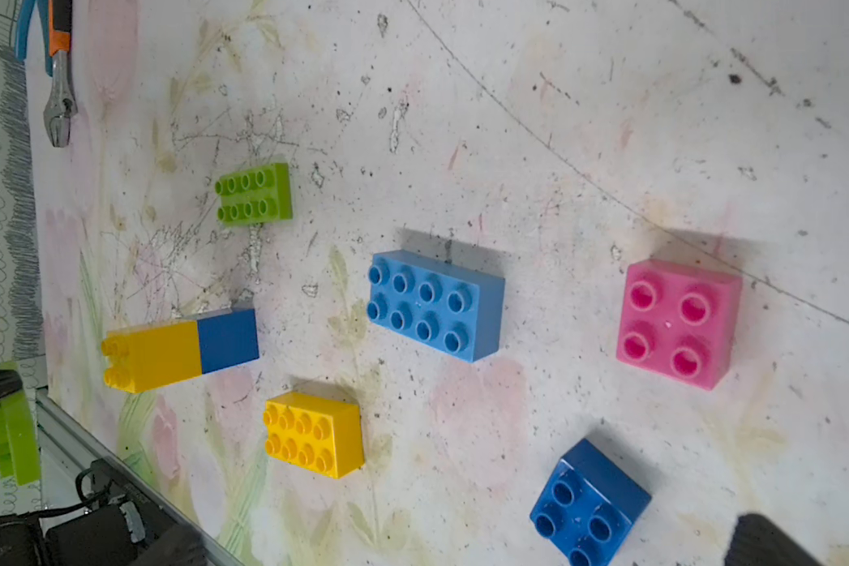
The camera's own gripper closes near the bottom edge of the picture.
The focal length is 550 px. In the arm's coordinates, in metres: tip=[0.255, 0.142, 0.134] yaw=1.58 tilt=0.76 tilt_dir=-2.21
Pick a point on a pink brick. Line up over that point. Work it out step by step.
Pink brick: pixel (681, 301)
Spot straight below the gripper: (676, 383)
Offset right in the picture ≈ 0.008 m
Offset up in the picture ≈ 0.032 m
Picture right, in the arm's axes = (cos(yaw), sin(yaw)) = (cos(1.58), sin(1.58)) = (-0.009, 1.000)
Picture up, in the arm's axes = (-sin(yaw), cos(yaw)) = (-1.000, -0.009)
Move = offset right * picture right + offset up * picture up = 0.008 * (-0.009, 1.000) + 0.032 * (-1.000, -0.009) = (-0.032, 0.008) m
New position = tip + move = (0.255, 0.142) + (-0.032, 0.008) = (0.223, 0.150) m
Distance to move = sqrt((-0.032)^2 + 0.008^2) = 0.033 m
Lined up to begin with (within 0.02 m)? 0.033 >= 0.02, so no
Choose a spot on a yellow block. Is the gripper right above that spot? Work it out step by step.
Yellow block: pixel (314, 426)
Spot straight below the gripper: (676, 383)
Offset right in the picture ≈ -0.184 m
Offset up in the picture ≈ -0.049 m
Picture right, in the arm's axes = (cos(yaw), sin(yaw)) = (cos(1.58), sin(1.58)) = (-0.009, 1.000)
Picture up, in the arm's axes = (-sin(yaw), cos(yaw)) = (-1.000, -0.009)
Move = offset right * picture right + offset up * picture up = -0.184 * (-0.009, 1.000) + (-0.049) * (-1.000, -0.009) = (0.051, -0.184) m
New position = tip + move = (0.255, 0.142) + (0.051, -0.184) = (0.306, -0.042) m
Distance to move = sqrt(0.051^2 + (-0.184)^2) = 0.191 m
Lined up (within 0.02 m)? 0.191 >= 0.02, so no
